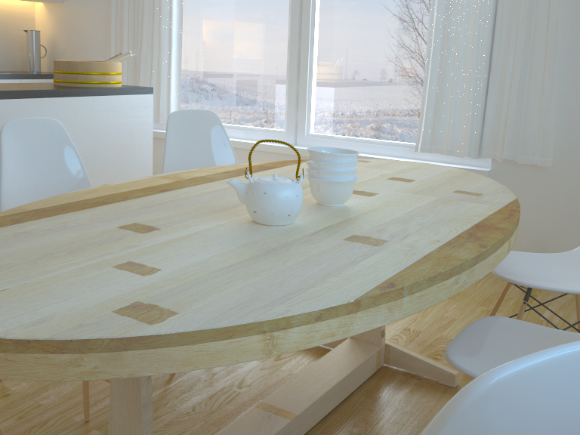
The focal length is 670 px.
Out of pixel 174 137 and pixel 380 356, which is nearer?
pixel 380 356

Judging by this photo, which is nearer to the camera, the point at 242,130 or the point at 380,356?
the point at 380,356

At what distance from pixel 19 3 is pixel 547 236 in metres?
4.61

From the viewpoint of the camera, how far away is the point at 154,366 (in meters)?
1.02

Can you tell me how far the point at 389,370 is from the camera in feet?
8.44

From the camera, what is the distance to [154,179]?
2.22 meters

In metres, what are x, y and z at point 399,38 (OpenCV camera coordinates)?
(0.69, -1.12, 4.14)

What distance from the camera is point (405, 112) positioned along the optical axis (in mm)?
4211

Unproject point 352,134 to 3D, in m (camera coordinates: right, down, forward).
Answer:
(0.41, -0.56, 4.43)

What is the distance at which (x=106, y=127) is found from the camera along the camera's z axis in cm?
355

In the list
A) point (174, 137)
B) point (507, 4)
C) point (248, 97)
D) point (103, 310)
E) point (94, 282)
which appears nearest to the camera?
point (103, 310)

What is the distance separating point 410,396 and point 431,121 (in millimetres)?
2003

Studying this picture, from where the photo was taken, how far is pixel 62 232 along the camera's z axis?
1527mm

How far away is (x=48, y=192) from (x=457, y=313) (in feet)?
6.23

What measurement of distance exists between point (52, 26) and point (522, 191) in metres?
4.13

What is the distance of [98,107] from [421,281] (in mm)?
2607

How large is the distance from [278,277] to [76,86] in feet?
8.76

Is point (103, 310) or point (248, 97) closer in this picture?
point (103, 310)

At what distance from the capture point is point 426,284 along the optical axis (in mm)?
1333

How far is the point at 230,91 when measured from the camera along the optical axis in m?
4.89

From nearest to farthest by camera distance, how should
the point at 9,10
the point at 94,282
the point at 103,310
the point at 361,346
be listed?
the point at 103,310 → the point at 94,282 → the point at 361,346 → the point at 9,10

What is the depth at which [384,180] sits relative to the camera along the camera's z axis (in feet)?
7.81

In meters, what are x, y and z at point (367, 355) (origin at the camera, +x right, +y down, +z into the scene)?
(0.28, 0.49, 2.46)
